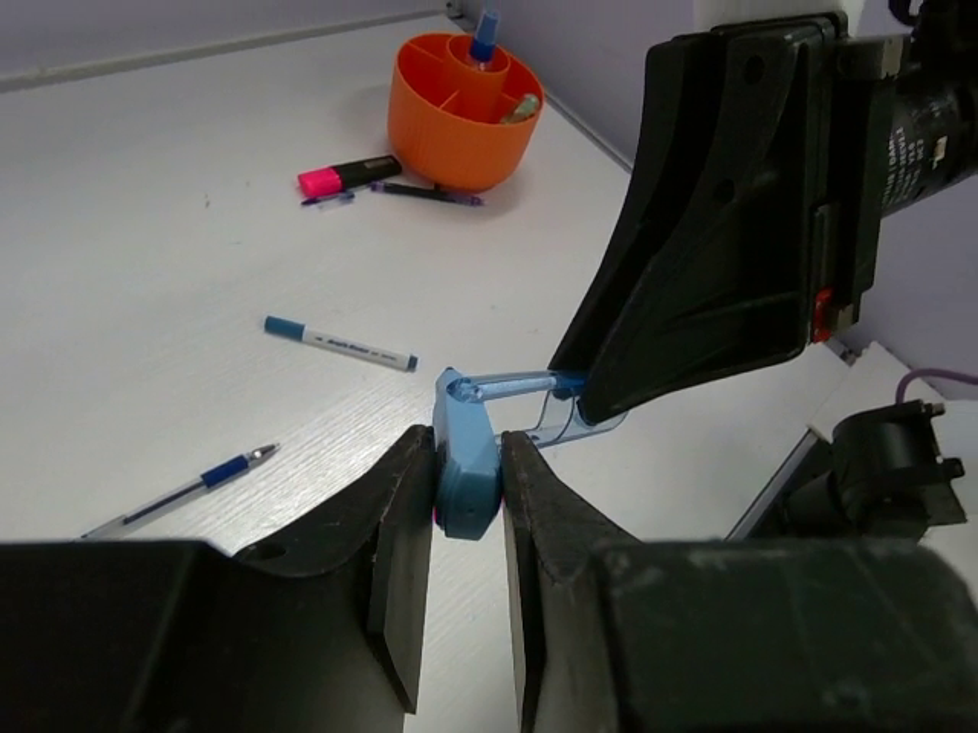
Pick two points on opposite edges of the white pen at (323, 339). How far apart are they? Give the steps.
Real size ≈ 12.2 cm
Opposite edges: (264, 322), (416, 366)
Size in the image = √((416 - 264)² + (366 - 322)²) = 158 px
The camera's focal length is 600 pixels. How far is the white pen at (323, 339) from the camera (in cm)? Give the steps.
Distance from the camera = focal length × real size / size in the image = 600 × 12.2 / 158 = 46.3 cm
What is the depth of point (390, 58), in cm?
72.3
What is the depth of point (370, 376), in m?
0.473
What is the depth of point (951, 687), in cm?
2.9
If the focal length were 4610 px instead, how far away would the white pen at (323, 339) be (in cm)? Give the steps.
Distance from the camera = focal length × real size / size in the image = 4610 × 12.2 / 158 = 356.0 cm
